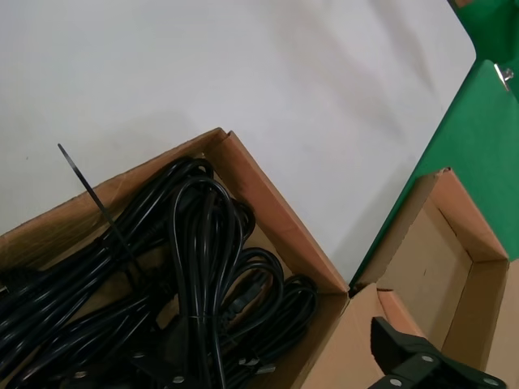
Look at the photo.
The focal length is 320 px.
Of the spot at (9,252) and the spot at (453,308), the spot at (453,308) is lower.
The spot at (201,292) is 2.2 inches above the work surface.
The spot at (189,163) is 1.3 inches above the work surface.
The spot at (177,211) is 1.8 inches above the work surface.
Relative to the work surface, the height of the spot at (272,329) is 1.1 inches.
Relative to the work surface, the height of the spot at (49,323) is 1.4 inches.
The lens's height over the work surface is 10.5 inches.
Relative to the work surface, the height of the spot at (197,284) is 2.2 inches.
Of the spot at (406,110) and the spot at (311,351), the spot at (406,110) is lower.
